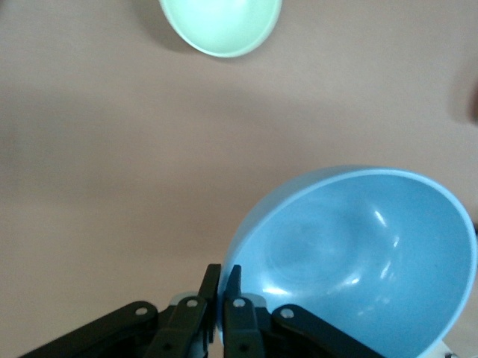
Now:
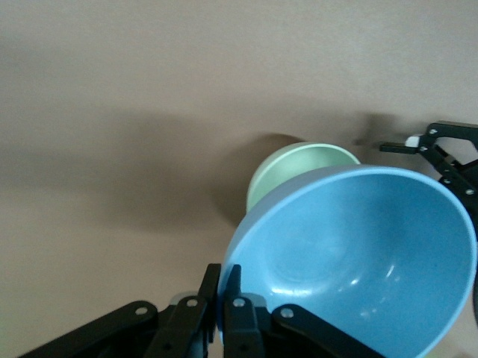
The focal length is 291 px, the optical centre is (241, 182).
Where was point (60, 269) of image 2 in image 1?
[172, 290]
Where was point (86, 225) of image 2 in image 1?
[193, 259]
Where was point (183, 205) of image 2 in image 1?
hidden
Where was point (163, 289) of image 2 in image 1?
hidden
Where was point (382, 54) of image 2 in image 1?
[369, 142]
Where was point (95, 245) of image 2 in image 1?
[196, 271]
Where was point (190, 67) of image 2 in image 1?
[265, 161]
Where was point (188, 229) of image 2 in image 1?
hidden
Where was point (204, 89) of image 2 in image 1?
[271, 172]
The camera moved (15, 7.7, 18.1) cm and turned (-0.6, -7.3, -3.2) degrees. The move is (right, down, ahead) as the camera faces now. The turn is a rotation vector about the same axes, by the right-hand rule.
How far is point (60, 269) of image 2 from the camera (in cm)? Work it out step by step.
In image 1: (172, 290)
Lens distortion: small
With the camera's turn undone = (172, 290) rotated by (0.6, 7.3, 3.2) degrees = (205, 281)
Shift in x = 205 - 60 = 145 px
Pixels from centre = 205 - 241 = -36 px
Depth = (focal length * move right - pixels from centre * move ahead) / shift = (291 * 15 - (-36) * 18.1) / 145 = (4365 - (-651.6)) / 145 = 5016.6 / 145 = 34.6 cm
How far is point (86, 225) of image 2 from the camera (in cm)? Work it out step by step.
In image 1: (193, 259)
Lens distortion: small
With the camera's turn undone = (193, 259) rotated by (0.6, 7.3, 3.2) degrees = (227, 253)
Shift in x = 227 - 86 = 141 px
Pixels from centre = 227 - 241 = -14 px
Depth = (focal length * move right - pixels from centre * move ahead) / shift = (291 * 15 - (-14) * 18.1) / 141 = (4365 - (-253.4)) / 141 = 4618.4 / 141 = 32.8 cm
